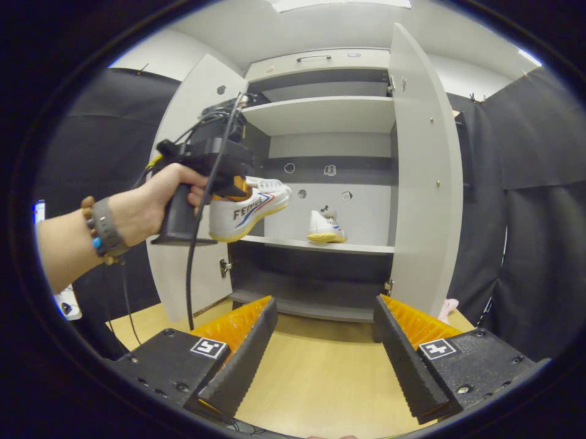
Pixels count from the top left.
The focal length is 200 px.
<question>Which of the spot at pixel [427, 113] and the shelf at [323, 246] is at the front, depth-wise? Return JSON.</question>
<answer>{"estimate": "spot at pixel [427, 113]"}</answer>
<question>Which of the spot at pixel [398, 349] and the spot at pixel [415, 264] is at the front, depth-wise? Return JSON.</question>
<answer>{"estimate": "spot at pixel [398, 349]"}</answer>
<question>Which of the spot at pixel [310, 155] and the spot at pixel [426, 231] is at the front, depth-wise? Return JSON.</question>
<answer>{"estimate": "spot at pixel [426, 231]"}</answer>
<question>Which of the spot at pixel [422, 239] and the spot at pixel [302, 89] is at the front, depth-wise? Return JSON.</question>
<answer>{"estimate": "spot at pixel [422, 239]"}</answer>
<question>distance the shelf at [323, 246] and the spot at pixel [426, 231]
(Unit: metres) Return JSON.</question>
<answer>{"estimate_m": 0.279}</answer>
